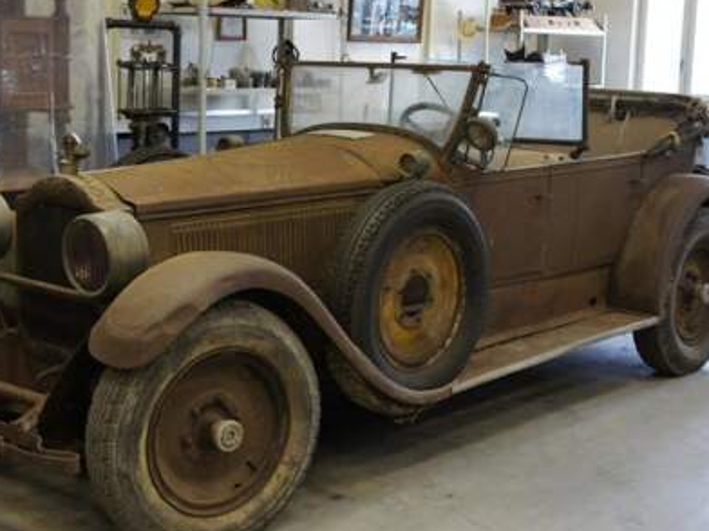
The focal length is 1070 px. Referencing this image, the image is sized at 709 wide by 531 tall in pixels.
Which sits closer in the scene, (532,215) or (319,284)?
(319,284)

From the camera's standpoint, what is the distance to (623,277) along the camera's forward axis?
4.92 m

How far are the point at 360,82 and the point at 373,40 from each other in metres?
3.80

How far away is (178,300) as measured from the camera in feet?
9.39

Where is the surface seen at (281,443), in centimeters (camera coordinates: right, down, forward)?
(-22, 54, 325)

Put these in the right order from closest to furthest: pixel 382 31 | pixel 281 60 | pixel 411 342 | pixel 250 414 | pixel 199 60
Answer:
pixel 250 414 < pixel 411 342 < pixel 281 60 < pixel 199 60 < pixel 382 31

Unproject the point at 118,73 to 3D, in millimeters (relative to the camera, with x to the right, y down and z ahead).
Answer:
(-1400, -1143, 6236)

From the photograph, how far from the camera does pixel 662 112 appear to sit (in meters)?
5.42

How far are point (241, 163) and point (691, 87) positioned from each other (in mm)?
6216

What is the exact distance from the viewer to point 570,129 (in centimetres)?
489

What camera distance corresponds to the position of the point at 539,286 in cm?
459

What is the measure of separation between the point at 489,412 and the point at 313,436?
133cm

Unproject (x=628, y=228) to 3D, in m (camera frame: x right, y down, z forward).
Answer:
(1.26, -0.17, 5.01)

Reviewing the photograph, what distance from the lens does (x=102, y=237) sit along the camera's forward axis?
3.04 metres

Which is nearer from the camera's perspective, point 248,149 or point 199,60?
point 248,149

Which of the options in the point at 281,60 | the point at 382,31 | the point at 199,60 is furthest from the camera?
the point at 382,31

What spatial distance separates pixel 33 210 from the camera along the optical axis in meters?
3.47

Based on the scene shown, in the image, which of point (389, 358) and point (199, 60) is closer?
point (389, 358)

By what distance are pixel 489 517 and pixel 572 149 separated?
6.76 ft

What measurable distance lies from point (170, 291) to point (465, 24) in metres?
6.45

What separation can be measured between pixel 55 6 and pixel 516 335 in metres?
2.46

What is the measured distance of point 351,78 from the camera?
444cm

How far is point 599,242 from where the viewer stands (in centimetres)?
488
